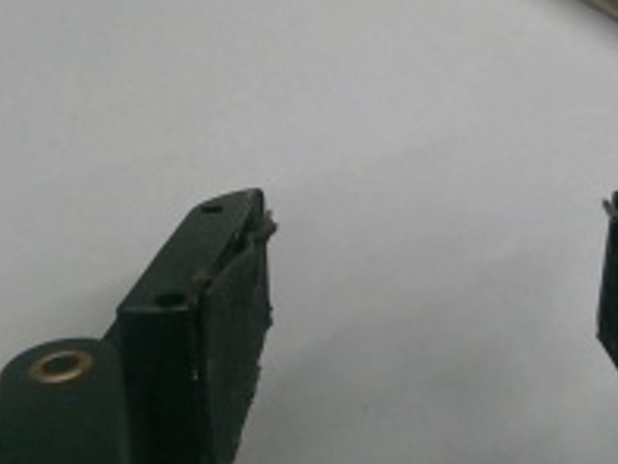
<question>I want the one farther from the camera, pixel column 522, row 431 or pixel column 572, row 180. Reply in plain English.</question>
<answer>Pixel column 572, row 180 lies farther out.</answer>
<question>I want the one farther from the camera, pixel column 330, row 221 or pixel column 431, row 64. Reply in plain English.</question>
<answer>Pixel column 431, row 64 lies farther out.</answer>
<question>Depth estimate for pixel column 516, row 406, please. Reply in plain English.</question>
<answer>The depth is 11.7 cm.</answer>
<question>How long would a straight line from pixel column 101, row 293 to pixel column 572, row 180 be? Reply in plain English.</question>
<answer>Straight line: 10.0 cm.</answer>
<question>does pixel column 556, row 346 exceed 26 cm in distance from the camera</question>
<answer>no</answer>
